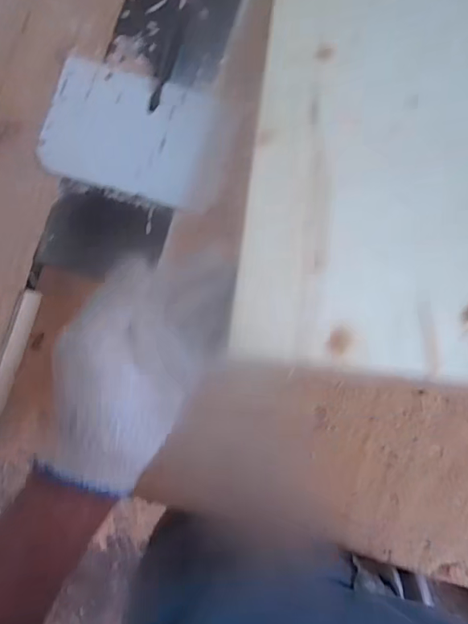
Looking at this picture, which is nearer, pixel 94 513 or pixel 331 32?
pixel 94 513

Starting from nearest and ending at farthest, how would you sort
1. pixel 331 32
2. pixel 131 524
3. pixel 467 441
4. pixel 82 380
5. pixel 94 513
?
pixel 82 380 → pixel 94 513 → pixel 331 32 → pixel 467 441 → pixel 131 524

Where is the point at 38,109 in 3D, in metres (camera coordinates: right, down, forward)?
(-0.261, -0.271, 0.587)

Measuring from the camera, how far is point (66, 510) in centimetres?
27.2

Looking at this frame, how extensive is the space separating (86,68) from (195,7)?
17.7 centimetres

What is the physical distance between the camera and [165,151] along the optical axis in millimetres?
597

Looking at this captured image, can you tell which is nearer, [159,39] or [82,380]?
[82,380]

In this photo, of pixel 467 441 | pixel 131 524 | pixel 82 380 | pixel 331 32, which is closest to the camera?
pixel 82 380

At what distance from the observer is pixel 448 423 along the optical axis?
58.2cm

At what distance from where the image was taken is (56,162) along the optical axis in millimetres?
581

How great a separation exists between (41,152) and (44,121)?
43mm

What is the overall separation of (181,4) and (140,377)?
586 mm

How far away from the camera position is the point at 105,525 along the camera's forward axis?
1353 mm

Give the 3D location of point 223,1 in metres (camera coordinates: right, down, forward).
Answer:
(-0.015, -0.437, 0.620)

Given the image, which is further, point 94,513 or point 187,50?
point 187,50

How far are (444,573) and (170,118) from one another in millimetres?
700

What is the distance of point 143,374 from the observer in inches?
11.09

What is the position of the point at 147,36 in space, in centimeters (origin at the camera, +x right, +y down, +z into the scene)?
(-12.1, -38.5, 61.5)

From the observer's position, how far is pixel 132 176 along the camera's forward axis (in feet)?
1.938

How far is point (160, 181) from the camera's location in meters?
0.594

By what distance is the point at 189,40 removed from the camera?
615mm

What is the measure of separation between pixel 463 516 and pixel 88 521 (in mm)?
507

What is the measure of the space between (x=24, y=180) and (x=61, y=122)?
93mm
